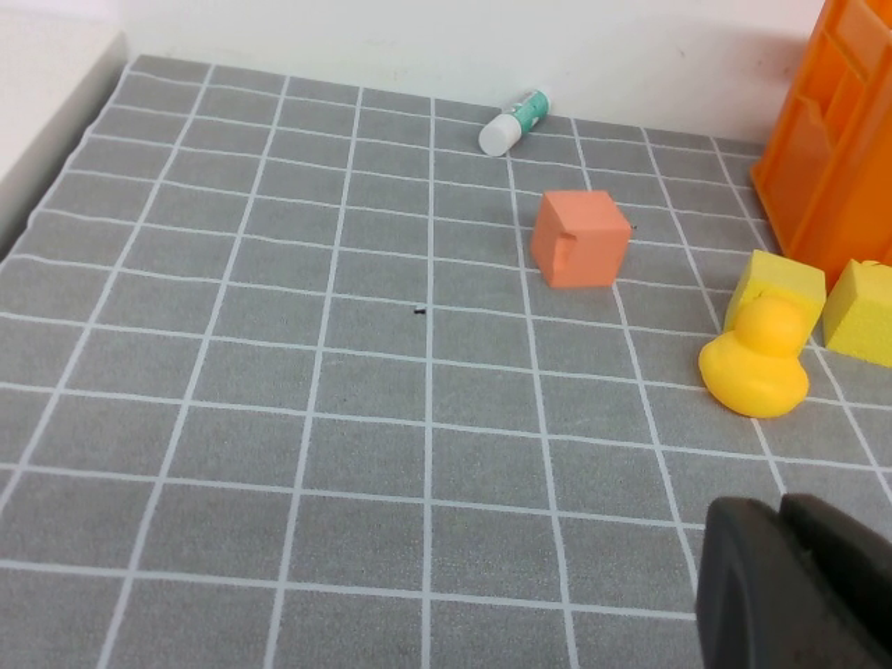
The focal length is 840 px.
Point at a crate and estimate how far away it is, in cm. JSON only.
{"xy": [823, 177], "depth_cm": 44.8}
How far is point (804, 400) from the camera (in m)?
0.404
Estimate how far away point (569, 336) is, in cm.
41.7
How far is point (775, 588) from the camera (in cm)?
8.4
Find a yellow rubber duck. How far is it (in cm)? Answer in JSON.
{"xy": [750, 368], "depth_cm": 38.1}
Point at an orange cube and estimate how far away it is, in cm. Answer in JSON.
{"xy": [580, 236], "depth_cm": 42.4}
